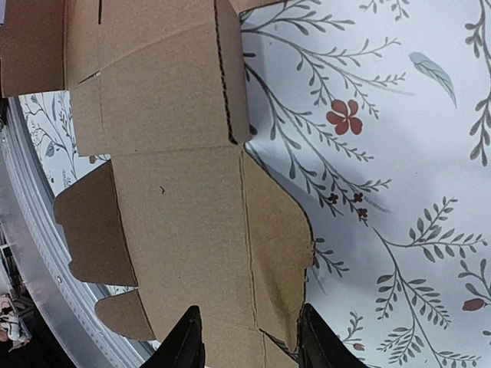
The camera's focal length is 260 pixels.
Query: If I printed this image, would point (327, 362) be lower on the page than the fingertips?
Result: yes
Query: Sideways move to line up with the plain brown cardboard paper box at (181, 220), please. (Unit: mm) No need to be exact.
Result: left: 36 mm
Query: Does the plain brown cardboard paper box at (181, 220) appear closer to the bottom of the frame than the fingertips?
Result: no
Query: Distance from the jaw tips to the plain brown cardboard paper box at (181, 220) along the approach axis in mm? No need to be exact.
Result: approx. 54 mm
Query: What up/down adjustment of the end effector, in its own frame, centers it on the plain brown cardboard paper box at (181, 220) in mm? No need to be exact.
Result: up: 11 mm
